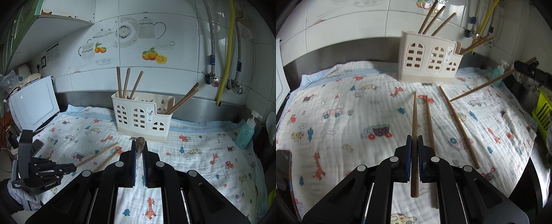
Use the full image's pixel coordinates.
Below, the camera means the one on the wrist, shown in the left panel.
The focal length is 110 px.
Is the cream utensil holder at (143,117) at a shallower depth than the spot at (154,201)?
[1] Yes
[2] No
2
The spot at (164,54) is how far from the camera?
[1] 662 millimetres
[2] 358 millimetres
2
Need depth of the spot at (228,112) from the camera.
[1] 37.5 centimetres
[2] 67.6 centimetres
1
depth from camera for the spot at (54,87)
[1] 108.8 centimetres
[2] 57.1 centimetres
2
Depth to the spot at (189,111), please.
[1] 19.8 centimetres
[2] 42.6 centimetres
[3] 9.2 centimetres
2
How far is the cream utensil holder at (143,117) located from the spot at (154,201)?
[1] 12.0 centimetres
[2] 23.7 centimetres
2
